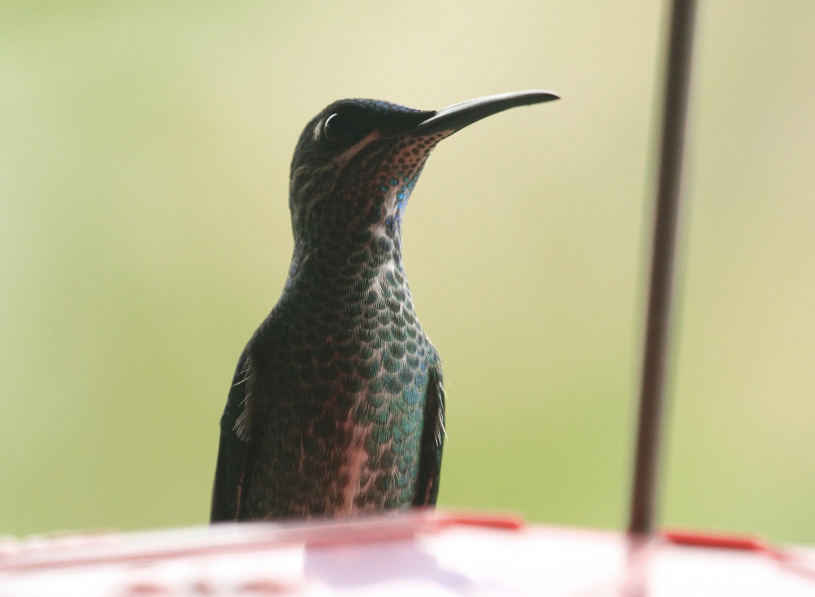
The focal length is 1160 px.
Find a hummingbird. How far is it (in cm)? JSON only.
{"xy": [345, 332], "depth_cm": 17.2}
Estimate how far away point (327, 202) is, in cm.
17.7
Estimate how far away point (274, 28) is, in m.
0.23
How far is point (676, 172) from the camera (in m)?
0.12
